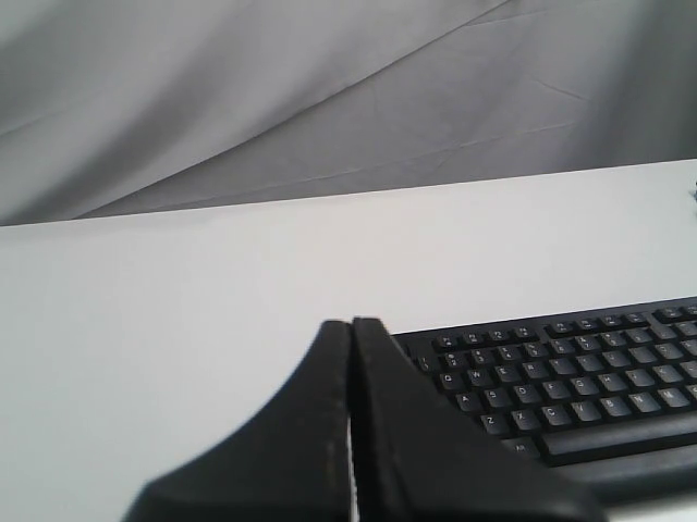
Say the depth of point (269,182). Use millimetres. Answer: 989mm.
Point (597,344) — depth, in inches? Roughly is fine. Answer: 15in.
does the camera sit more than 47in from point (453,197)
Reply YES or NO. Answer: NO.
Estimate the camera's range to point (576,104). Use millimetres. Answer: 988mm.
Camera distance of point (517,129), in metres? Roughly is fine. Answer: 1.01m.
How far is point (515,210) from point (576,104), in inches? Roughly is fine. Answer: 20in.
